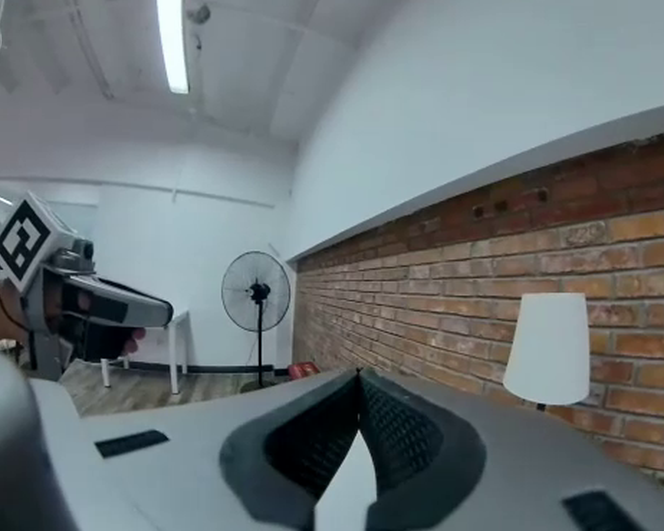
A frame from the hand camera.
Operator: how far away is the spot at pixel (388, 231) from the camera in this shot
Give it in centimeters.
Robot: 97.5 cm
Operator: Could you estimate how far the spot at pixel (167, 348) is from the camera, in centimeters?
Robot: 208.7 cm
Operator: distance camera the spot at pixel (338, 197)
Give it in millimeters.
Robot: 1229 mm
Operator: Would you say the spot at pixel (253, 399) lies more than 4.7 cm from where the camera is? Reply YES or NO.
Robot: YES
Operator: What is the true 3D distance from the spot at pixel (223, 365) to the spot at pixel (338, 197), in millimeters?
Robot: 2311 mm
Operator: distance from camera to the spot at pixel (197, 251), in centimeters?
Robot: 234.4 cm
